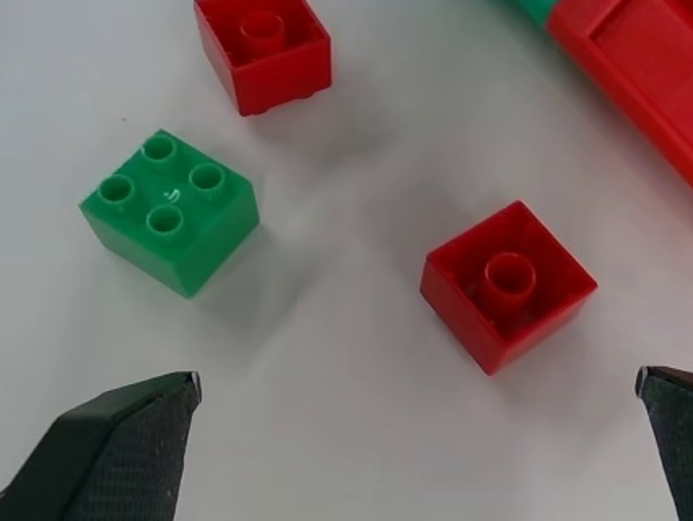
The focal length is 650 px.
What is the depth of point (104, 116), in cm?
19.6
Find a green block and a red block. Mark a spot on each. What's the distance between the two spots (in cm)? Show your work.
Green block: pixel (171, 212), depth ≈ 16.2 cm
Red block: pixel (505, 285), depth ≈ 17.1 cm
Difference across the image ≈ 8.7 cm
Depth difference = 17.1 − 16.2 = 0.9 cm
Straight-line distance = √(difference across the image² + depth difference²) = √(8.7² + 0.9²) = 8.7 cm
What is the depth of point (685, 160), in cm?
17.6
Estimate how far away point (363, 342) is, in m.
0.176
